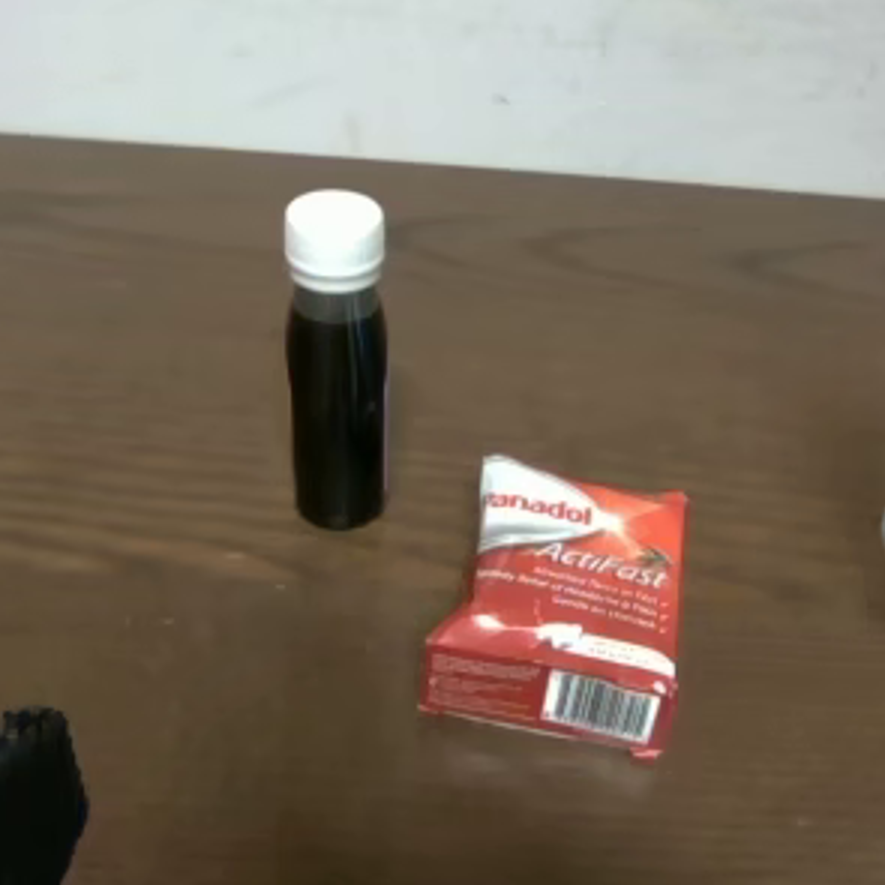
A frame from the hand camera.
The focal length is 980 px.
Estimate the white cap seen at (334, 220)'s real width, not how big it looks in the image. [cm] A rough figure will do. 3 cm
